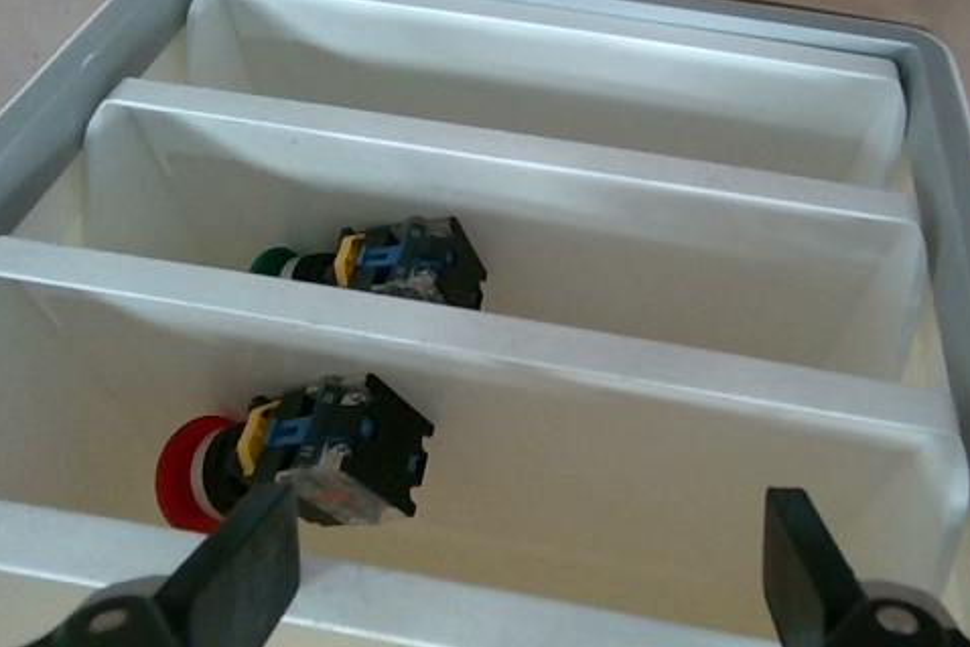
Test item: indicate whether the red button located at (305, 451) is located left or right of the gripper.
=> To center on the red button located at (305, 451), the arm must translate left.
By how much should the gripper move forward to bring its tips level with the red button located at (305, 451)?
=> Along the gripper's pointing direction, the red button located at (305, 451) lies ahead of the fingertips by 5.1cm.
